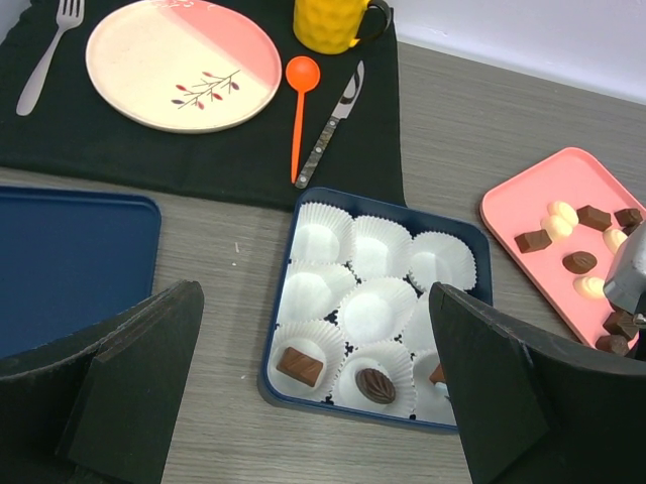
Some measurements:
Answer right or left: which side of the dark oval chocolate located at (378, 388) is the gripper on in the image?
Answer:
left
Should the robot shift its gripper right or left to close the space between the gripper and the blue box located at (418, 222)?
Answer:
right
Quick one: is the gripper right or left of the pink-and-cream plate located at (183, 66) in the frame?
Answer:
right
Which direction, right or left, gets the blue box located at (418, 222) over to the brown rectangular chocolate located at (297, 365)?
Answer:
left
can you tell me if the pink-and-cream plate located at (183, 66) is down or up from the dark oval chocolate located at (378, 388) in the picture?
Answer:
up
